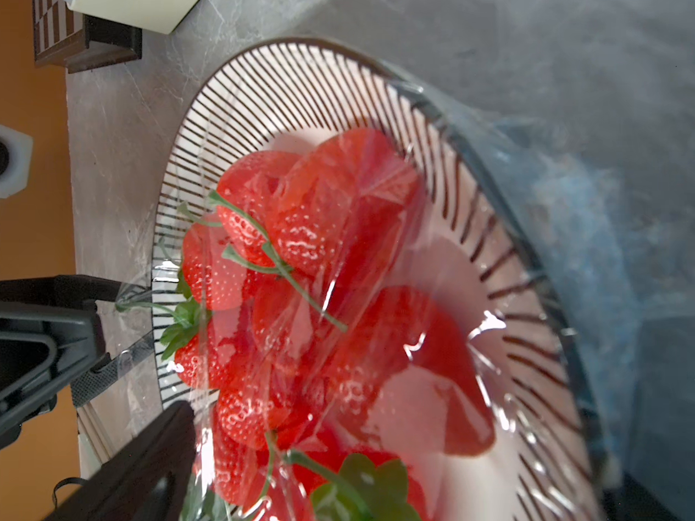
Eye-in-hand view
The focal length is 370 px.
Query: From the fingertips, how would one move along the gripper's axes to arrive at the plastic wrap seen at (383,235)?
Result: It's 0.5 centimeters right, 4.0 centimeters up and 2.0 centimeters forward.
